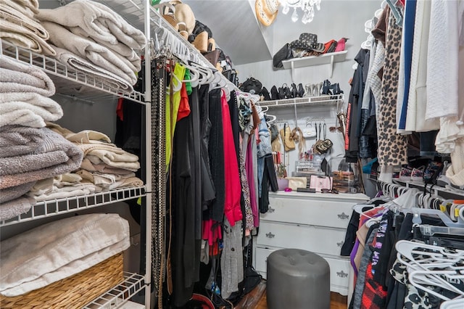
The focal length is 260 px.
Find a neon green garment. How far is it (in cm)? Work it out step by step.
Pixel: (174, 107)
Opposite edges: (167, 170), (178, 64)
Size in pixels = √((178 - 167)² + (170 - 64)²) = 107 px
Real size ≈ 50.5 cm
Depth = focal length × real size / size in pixels = 260 × 50.5 / 107 = 122.7 cm
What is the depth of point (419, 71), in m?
0.927
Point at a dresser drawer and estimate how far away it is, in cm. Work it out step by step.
Pixel: (333, 263)
Opposite edges: (255, 257), (349, 277)
Size in pixels = √((349 - 255)² + (277 - 257)²) = 96 px
Real size ≈ 78.2 cm
Depth = focal length × real size / size in pixels = 260 × 78.2 / 96 = 211.8 cm
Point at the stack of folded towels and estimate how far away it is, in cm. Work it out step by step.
Pixel: (96, 164)
Opposite edges: (38, 184), (139, 167)
Size in pixels = √((139 - 38)² + (184 - 167)²) = 102 px
Real size ≈ 39.7 cm
Depth = focal length × real size / size in pixels = 260 × 39.7 / 102 = 101.2 cm
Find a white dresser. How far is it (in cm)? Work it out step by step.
Pixel: (308, 229)
Opposite edges: (260, 223), (344, 235)
Size in pixels = √((344 - 260)² + (235 - 223)²) = 85 px
Real size ≈ 72.0 cm
Depth = focal length × real size / size in pixels = 260 × 72.0 / 85 = 220.2 cm
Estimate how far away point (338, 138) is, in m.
2.685
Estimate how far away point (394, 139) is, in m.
1.143
